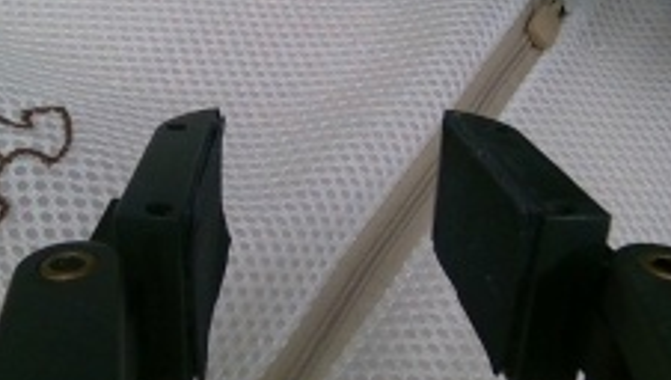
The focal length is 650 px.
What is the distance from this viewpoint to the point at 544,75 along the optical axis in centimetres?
22.1

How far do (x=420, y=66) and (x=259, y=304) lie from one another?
0.312 feet

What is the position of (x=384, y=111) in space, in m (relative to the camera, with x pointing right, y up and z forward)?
(0.015, 0.024, 0.198)

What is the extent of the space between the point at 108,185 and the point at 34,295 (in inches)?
3.80

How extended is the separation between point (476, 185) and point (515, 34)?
147 millimetres

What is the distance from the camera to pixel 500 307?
8.9cm

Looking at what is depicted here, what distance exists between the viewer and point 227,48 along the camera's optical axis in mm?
198

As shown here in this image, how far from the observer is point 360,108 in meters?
0.197

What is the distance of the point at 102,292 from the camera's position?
0.068 m

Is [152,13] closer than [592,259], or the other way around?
[592,259]

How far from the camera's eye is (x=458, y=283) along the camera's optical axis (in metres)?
0.103

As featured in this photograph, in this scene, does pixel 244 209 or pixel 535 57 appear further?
pixel 535 57

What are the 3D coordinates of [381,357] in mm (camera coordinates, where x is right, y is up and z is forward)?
(12, -43, 170)

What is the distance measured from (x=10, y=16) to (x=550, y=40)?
178mm

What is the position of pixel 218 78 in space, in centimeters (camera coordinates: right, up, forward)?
(-3.6, 3.4, 19.2)

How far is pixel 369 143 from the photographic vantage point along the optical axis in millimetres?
190

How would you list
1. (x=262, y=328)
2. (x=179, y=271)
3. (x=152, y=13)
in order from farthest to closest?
(x=152, y=13)
(x=262, y=328)
(x=179, y=271)

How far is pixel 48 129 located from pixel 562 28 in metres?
0.175

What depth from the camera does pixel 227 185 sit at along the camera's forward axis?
17.3cm

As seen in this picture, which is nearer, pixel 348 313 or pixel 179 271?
pixel 179 271

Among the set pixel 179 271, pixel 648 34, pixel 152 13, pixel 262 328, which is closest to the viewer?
pixel 179 271

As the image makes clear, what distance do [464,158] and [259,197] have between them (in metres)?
0.084

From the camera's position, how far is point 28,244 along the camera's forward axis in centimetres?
14.9
